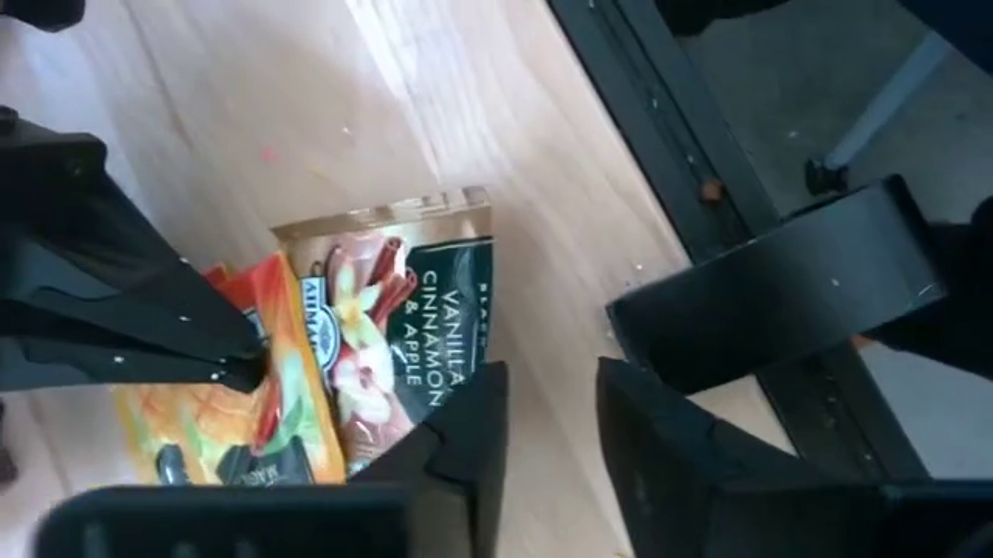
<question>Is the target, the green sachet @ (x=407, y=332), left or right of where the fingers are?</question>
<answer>That's left.</answer>
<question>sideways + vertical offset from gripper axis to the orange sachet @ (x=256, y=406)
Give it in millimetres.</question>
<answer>Move 82 mm to the left and 29 mm down.</answer>
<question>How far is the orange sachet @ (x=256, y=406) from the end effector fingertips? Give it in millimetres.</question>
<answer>92 mm in a straight line.</answer>
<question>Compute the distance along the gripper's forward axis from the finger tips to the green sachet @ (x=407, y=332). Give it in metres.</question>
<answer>That'd be 0.017 m.</answer>
